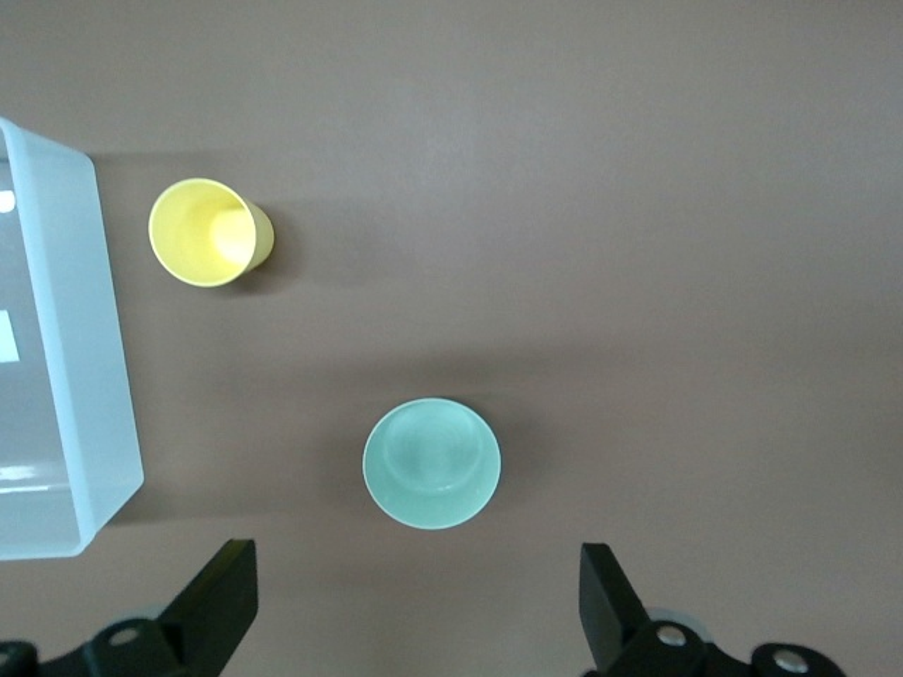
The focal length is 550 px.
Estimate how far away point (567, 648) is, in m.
0.568
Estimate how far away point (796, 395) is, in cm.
52.3
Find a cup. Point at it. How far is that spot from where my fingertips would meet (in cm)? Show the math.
Where the fingertips would meet: at (421, 551), depth ≈ 16.4 cm
Cup: at (212, 236), depth ≈ 46.5 cm
Forward = object depth − fingertip depth = 46.5 − 16.4 = 30.1 cm
Right of the fingertips ≈ -19.8 cm
Down from the fingertips ≈ -15.5 cm
Straight-line distance = √(forward² + right² + down²) = √(30.1² + (-19.8)² + (-15.5)²) = 39.2 cm
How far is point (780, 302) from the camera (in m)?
0.504
